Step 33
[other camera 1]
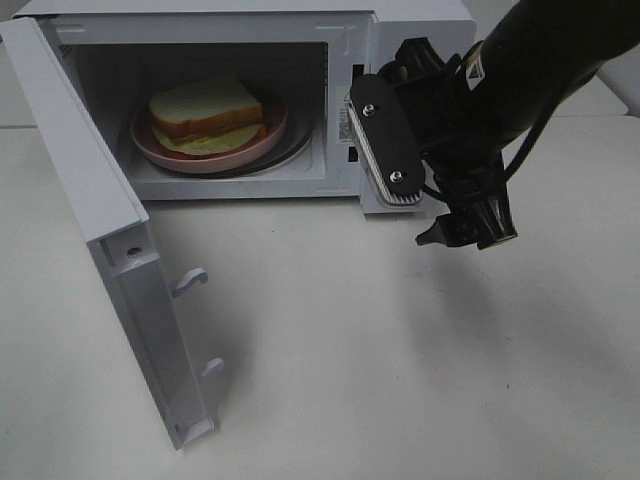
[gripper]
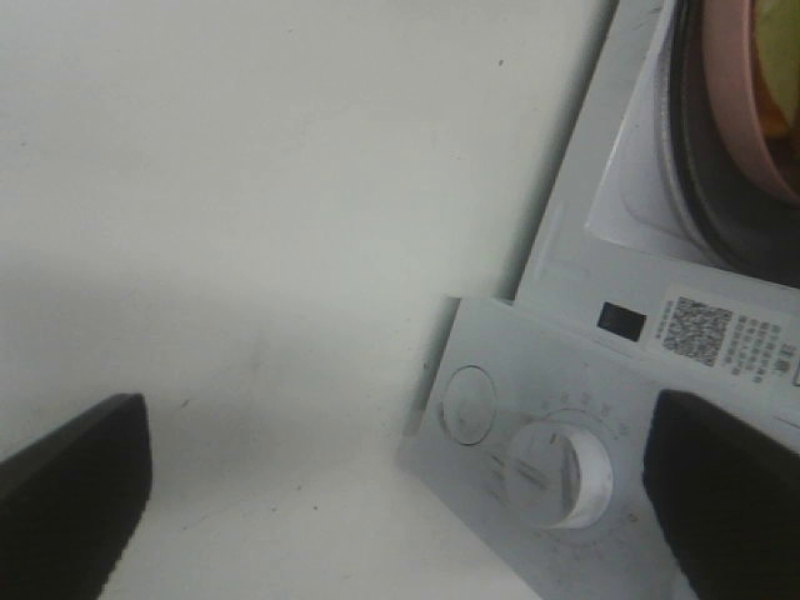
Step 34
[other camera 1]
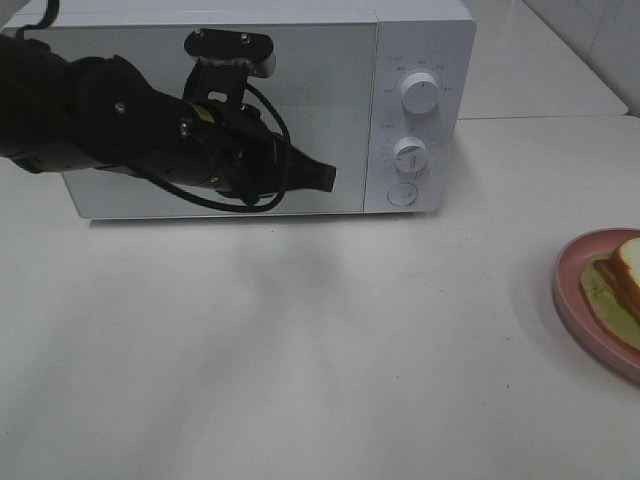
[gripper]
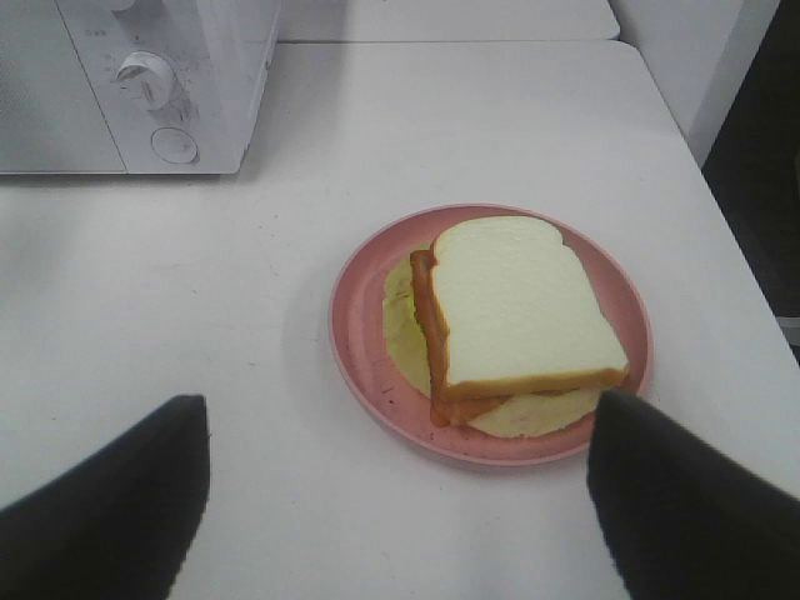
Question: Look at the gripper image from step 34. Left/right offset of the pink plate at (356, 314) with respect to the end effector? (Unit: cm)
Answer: left by 2.4 cm

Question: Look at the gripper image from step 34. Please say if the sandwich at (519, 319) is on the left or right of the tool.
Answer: right

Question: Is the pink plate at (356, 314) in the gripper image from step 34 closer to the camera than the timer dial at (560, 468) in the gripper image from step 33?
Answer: nope

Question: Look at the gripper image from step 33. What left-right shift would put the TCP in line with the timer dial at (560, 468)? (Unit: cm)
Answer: right by 5.8 cm

